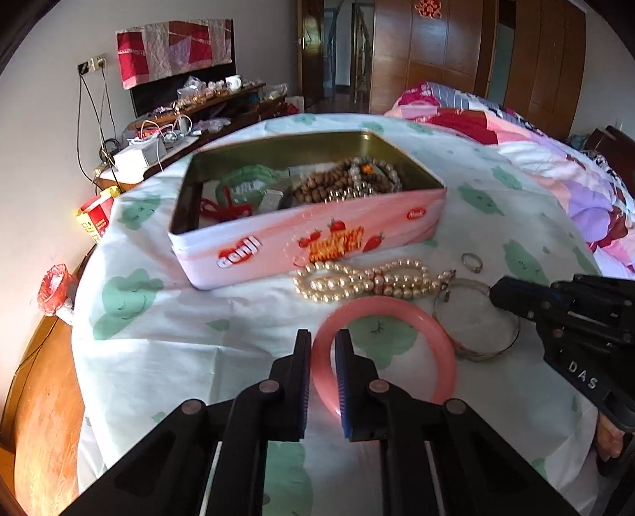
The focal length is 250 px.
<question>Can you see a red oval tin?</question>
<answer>No</answer>
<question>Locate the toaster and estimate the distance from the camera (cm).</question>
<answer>The camera can't see the toaster from here.</answer>
